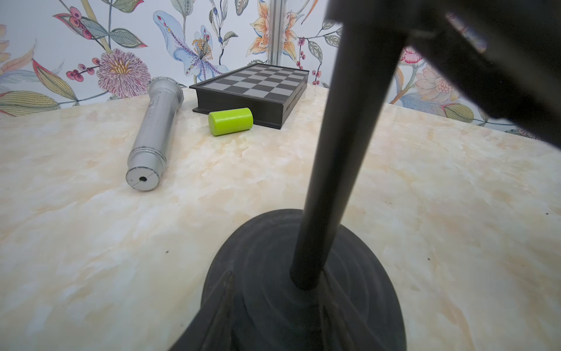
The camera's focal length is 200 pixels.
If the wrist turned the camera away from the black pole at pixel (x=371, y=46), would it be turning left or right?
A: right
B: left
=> B: left
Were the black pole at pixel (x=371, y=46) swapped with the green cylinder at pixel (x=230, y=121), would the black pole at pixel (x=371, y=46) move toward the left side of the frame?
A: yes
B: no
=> A: yes
